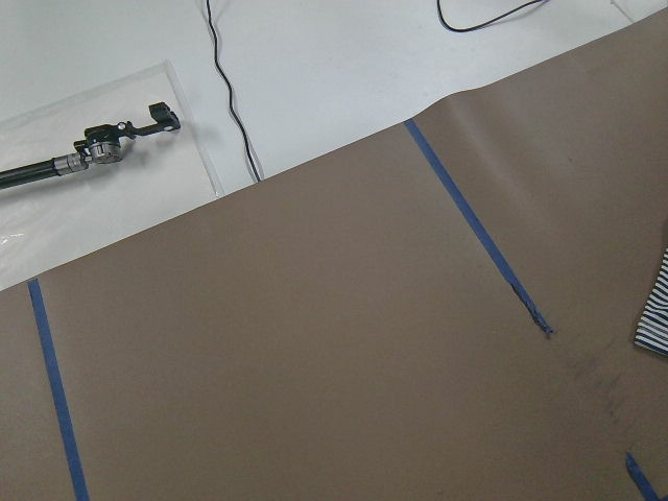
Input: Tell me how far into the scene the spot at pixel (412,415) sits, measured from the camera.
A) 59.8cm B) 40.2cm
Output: B) 40.2cm
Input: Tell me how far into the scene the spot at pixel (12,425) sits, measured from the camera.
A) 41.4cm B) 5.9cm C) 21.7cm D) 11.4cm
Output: A) 41.4cm
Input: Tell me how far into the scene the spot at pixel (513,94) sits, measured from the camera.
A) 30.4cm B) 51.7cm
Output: B) 51.7cm
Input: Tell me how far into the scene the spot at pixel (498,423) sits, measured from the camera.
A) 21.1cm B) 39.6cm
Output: B) 39.6cm
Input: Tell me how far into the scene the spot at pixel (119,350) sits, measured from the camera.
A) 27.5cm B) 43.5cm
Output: B) 43.5cm
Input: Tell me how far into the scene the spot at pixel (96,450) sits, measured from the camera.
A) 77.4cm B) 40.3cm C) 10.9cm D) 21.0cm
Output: B) 40.3cm
